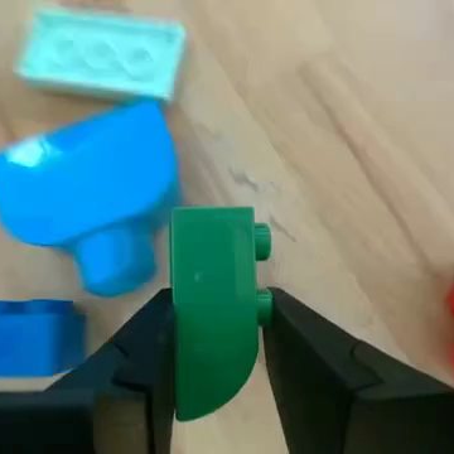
> Is the green block at (212, 290) small enough across to fit a 2 in opening? (Y/N)
Y
> which one closer to camera, the pale teal flat block at (101, 54) or the green block at (212, 290)? Reply in plain English.
The green block is in front.
> How long do you think the green block at (212, 290) is? (Unit: inches) Reply in plain English.
Roughly 1.7 in at its longest.
